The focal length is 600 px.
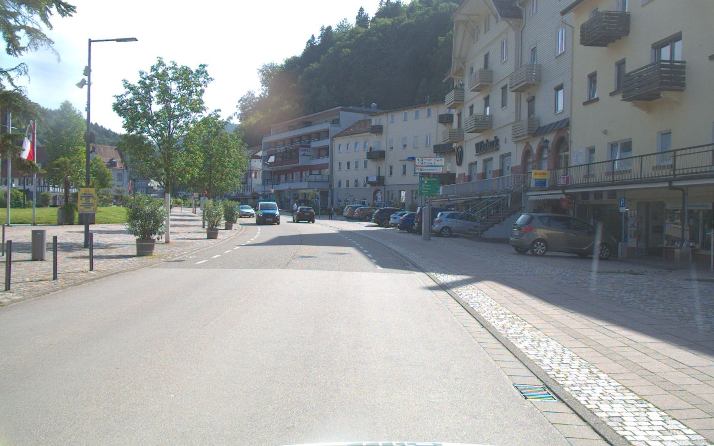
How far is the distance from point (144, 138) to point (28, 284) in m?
11.7

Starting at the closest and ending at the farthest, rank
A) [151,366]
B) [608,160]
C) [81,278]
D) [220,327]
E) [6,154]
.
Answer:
[151,366]
[220,327]
[81,278]
[6,154]
[608,160]

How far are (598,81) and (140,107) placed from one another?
22057mm

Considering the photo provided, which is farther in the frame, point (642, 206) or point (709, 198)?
point (642, 206)

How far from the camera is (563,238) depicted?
22.8 metres

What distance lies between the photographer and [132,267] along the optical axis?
609 inches

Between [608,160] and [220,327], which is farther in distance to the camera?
[608,160]

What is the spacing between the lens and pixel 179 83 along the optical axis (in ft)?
81.7

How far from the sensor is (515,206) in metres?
33.6

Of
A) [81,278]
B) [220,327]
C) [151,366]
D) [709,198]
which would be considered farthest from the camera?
[709,198]

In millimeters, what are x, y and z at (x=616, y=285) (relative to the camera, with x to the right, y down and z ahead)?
(5433, 1364, 12871)

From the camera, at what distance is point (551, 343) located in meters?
7.47

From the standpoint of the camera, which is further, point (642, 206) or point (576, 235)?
point (642, 206)

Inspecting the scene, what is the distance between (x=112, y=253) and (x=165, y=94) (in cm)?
680

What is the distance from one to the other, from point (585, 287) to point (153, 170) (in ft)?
59.2

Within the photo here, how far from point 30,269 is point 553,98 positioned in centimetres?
3046

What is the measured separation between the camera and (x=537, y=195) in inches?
1257

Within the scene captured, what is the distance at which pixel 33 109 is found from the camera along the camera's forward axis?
14.6 meters

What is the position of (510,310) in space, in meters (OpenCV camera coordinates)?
(2.47, 1.46, 10.04)

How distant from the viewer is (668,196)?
24610 millimetres

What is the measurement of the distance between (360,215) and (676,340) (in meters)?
57.3

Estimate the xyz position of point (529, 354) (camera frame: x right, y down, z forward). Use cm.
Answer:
(194, 150, 699)

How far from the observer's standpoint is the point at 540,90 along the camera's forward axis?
38.4 metres
